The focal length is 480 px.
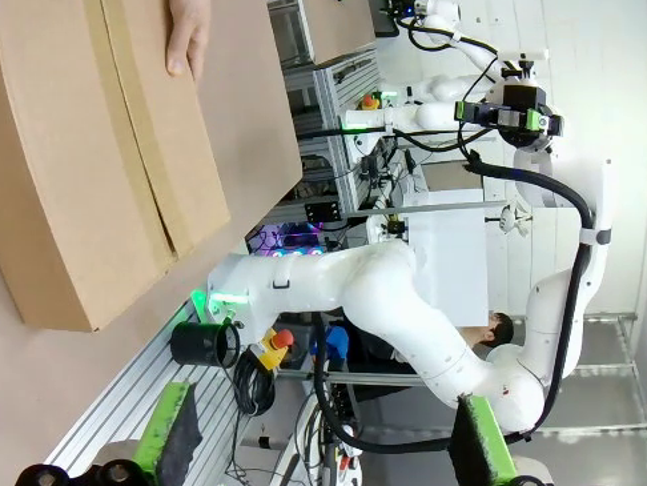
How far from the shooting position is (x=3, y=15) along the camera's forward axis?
10.54 inches

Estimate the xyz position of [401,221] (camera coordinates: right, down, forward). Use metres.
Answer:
(0.334, -0.093, 2.056)

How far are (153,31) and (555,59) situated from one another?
3182 millimetres

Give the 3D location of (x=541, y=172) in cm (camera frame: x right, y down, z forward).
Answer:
(32.7, -11.0, 67.4)

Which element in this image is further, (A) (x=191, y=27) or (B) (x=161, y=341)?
(B) (x=161, y=341)

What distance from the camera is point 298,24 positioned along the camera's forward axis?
1.609 metres

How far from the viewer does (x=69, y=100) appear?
1.114 ft

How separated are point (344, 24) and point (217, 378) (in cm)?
166.3

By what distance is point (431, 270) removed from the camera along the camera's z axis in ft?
6.613

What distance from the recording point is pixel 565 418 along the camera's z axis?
9.262 ft

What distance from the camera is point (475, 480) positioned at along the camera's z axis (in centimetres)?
10.8

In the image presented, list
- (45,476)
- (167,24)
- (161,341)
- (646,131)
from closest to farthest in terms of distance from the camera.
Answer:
1. (45,476)
2. (167,24)
3. (161,341)
4. (646,131)

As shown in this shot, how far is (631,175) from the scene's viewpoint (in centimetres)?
301.5

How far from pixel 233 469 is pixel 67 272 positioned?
0.782 m

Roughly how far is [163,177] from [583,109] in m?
3.310

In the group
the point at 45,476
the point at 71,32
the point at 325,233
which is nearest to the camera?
the point at 45,476

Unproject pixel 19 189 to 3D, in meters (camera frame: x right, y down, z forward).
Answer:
(-0.231, -0.045, 0.317)

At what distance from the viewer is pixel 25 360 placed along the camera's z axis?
0.391 m

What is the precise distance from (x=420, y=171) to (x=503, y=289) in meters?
1.294

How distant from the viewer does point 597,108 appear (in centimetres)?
292.9

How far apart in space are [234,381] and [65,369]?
592 millimetres

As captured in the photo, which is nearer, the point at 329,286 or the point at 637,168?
the point at 329,286

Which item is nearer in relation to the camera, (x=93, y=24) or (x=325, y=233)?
(x=93, y=24)
